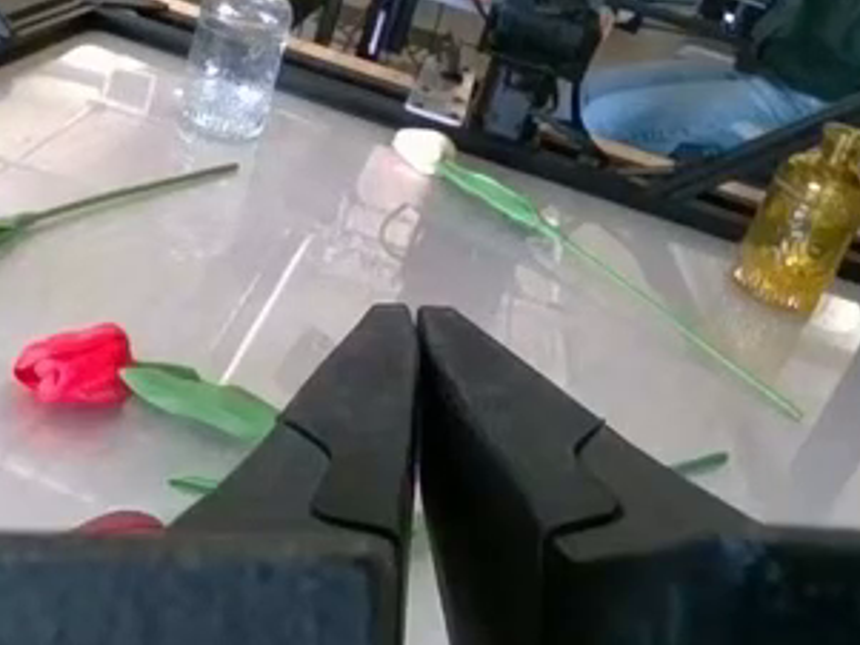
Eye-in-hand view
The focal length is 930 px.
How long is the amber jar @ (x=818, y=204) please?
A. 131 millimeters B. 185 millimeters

A. 131 millimeters

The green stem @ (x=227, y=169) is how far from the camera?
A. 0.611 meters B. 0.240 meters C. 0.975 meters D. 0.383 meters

A. 0.611 meters

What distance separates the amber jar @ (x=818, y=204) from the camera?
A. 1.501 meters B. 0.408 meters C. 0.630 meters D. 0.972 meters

C. 0.630 meters

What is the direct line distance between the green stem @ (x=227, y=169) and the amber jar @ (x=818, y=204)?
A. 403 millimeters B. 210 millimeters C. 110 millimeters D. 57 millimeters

A. 403 millimeters

